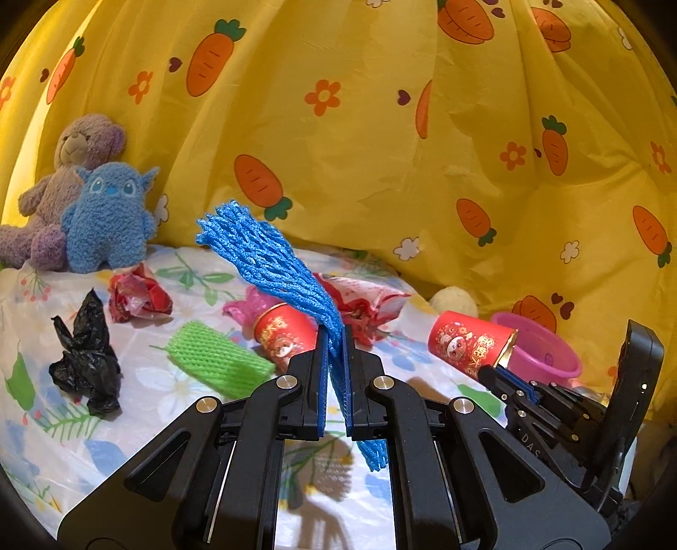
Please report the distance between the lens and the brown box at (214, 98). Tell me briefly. There isn't a brown box in this view.
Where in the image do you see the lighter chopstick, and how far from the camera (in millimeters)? There isn't a lighter chopstick in this view.
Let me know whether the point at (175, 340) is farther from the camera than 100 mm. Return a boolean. true
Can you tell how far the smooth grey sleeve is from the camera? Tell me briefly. I don't see a smooth grey sleeve.
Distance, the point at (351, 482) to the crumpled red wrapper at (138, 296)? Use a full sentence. The straight-line distance between the point at (351, 482) and the crumpled red wrapper at (138, 296) is 305 mm.
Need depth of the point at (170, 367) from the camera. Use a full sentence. The photo places the point at (170, 367) at a depth of 223 mm.
